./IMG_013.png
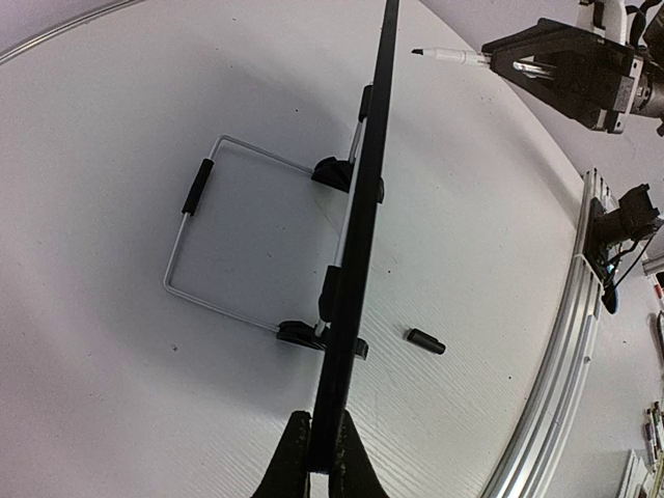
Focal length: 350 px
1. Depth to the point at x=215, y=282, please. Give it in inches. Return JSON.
{"estimate_in": 10.8}
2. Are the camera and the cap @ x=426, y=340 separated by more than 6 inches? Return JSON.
{"estimate": true}
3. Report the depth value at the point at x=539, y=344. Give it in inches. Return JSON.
{"estimate_in": 15.5}
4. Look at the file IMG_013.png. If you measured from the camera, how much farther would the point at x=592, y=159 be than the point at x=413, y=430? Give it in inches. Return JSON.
{"estimate_in": 13.4}
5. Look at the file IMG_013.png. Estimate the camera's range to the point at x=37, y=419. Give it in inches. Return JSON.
{"estimate_in": 7.1}
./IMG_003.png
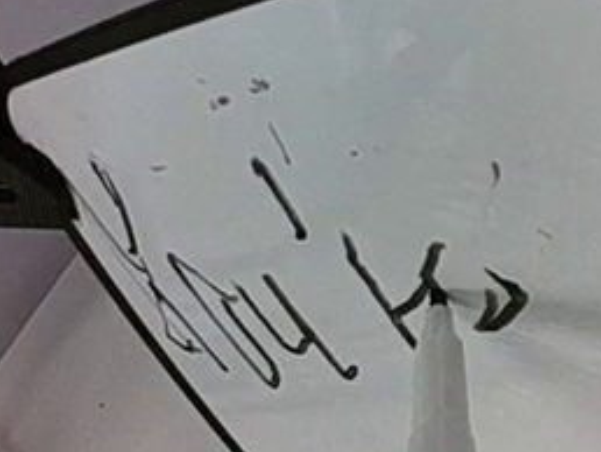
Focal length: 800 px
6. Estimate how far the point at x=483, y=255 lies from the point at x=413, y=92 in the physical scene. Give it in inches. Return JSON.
{"estimate_in": 1.3}
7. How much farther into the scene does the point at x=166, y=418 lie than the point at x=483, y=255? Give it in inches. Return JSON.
{"estimate_in": 12.1}
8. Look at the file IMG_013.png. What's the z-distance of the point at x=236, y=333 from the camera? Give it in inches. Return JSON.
{"estimate_in": 10.5}
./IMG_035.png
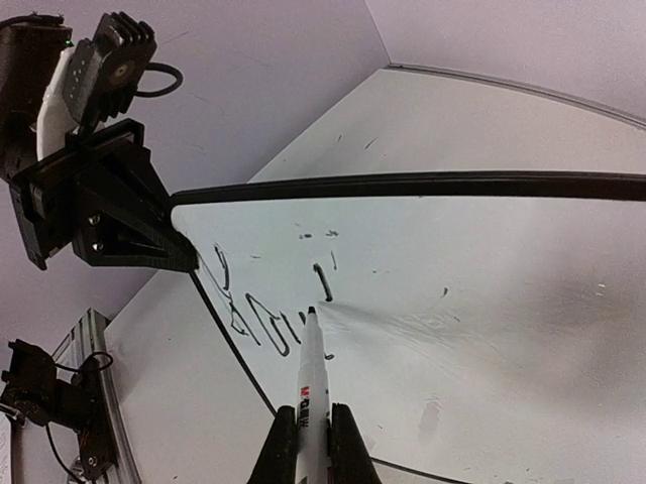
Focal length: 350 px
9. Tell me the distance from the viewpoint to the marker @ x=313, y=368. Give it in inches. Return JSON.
{"estimate_in": 4.5}
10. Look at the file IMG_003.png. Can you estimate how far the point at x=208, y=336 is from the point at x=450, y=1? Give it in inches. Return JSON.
{"estimate_in": 5.3}
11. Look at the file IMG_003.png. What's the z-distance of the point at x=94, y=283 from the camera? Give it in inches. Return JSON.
{"estimate_in": 22.4}
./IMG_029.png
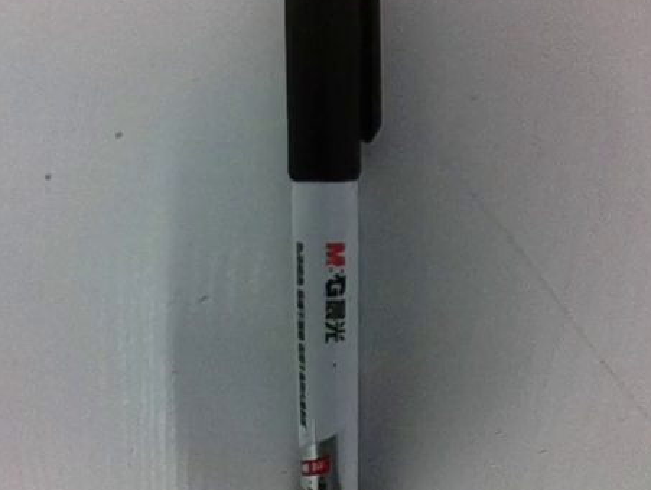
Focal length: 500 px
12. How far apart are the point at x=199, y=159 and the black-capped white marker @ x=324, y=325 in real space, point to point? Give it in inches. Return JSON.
{"estimate_in": 1.4}
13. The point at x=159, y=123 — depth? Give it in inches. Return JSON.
{"estimate_in": 3.4}
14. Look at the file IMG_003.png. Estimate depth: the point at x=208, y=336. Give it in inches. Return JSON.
{"estimate_in": 8.5}
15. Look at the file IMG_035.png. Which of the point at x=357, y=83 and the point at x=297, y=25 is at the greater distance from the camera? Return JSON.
{"estimate": "point at x=357, y=83"}
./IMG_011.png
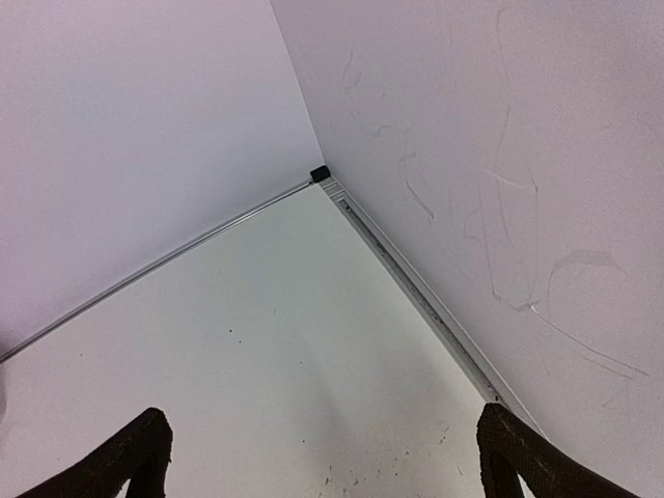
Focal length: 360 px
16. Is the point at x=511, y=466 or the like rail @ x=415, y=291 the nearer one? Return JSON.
{"estimate": "point at x=511, y=466"}
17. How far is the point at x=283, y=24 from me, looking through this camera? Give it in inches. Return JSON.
{"estimate_in": 16.5}
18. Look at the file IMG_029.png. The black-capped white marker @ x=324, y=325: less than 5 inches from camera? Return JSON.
{"estimate": true}
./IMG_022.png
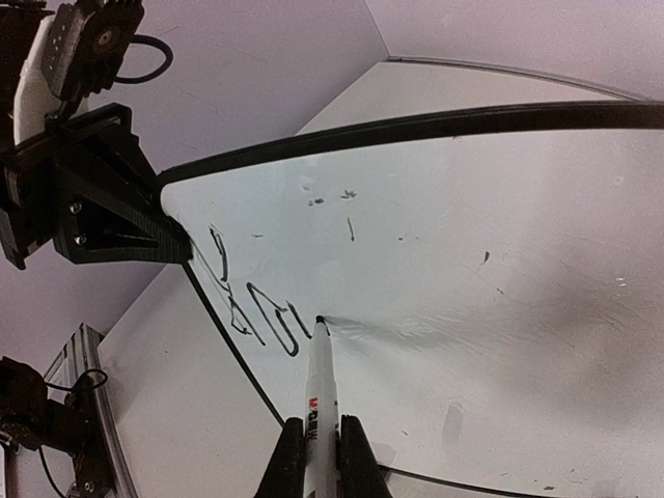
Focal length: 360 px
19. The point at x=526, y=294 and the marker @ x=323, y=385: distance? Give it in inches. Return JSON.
{"estimate_in": 2.8}
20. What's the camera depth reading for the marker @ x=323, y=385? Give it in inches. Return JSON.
{"estimate_in": 4.4}
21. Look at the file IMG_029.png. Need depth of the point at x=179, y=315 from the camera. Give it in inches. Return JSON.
{"estimate_in": 3.6}
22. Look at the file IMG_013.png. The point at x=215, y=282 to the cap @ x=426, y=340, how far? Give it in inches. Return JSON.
{"estimate_in": 7.9}
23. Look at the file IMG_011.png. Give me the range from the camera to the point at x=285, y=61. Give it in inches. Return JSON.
{"estimate_in": 18.9}
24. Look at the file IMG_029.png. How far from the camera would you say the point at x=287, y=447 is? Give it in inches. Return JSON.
{"estimate_in": 3.6}
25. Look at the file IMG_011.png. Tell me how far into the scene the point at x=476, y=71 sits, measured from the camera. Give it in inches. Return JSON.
{"estimate_in": 6.3}
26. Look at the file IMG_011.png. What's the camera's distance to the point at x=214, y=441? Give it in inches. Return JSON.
{"estimate_in": 12.6}
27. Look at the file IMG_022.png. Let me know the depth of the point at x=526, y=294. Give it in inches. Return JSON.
{"estimate_in": 3.7}
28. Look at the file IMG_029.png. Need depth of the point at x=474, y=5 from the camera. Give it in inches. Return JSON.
{"estimate_in": 3.0}
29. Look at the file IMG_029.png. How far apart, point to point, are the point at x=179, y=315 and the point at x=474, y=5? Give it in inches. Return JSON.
{"estimate_in": 3.0}
